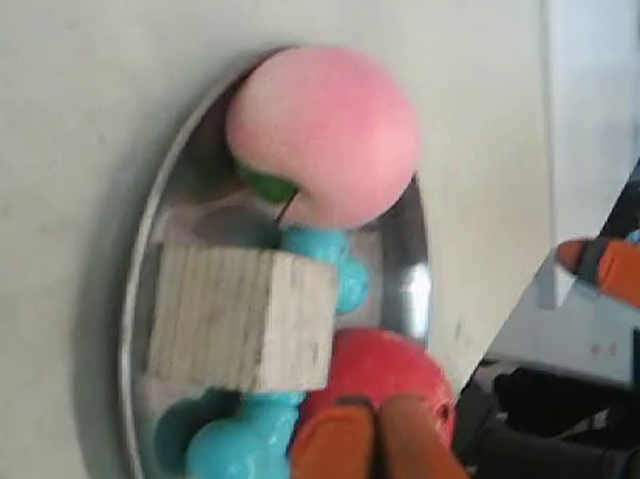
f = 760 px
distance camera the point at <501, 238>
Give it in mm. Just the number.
681
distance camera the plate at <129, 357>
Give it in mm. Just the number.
252
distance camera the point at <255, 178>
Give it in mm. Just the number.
304
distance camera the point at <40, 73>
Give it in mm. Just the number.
240
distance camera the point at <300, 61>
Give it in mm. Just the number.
296
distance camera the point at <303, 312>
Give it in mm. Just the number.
279
